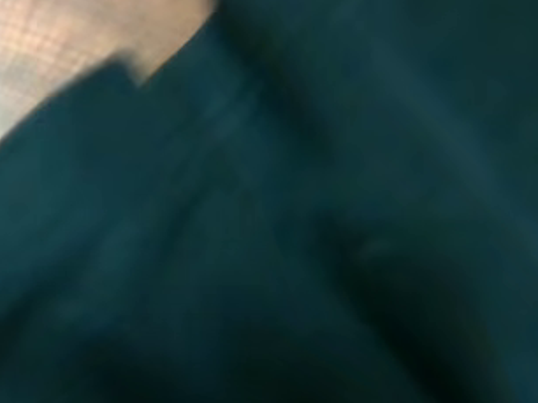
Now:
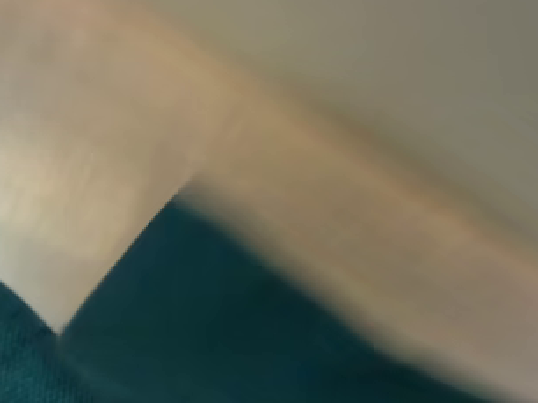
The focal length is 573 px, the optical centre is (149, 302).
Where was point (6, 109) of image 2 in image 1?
out of view
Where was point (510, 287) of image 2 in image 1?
out of view
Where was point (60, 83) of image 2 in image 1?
out of view
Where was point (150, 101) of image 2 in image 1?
out of view
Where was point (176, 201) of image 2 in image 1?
out of view
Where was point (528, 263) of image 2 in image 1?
out of view
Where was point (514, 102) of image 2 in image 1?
out of view
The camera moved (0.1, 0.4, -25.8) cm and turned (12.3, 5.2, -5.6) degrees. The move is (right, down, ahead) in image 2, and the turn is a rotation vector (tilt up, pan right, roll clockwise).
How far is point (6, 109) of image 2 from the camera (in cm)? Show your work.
Match in image 1: out of view, so can't triangulate
Estimated depth ≈ 38.8 cm
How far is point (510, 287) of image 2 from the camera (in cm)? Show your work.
Match in image 1: out of view, so can't triangulate
Estimated depth ≈ 46.0 cm
